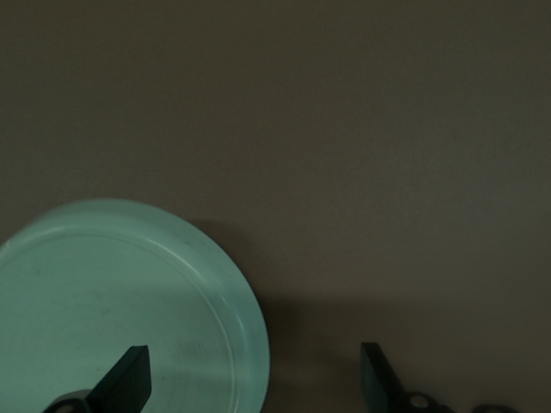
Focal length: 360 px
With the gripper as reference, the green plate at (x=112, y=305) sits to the left.
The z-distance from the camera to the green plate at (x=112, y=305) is 0.19 metres.
